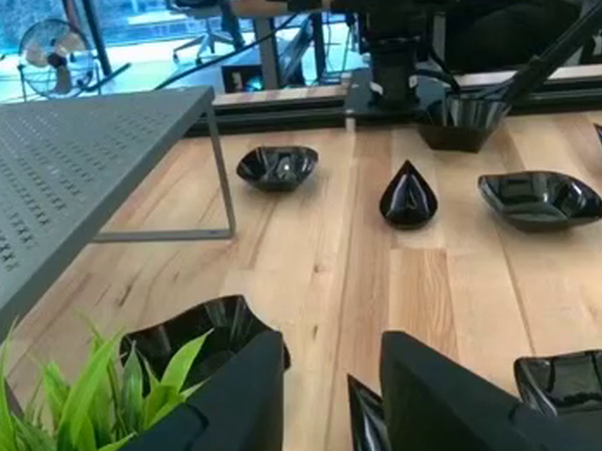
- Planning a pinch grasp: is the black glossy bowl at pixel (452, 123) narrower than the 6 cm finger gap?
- no
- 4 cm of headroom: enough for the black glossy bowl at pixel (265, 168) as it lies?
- yes
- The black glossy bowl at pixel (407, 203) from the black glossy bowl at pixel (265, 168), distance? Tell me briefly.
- I get 16.5 cm.
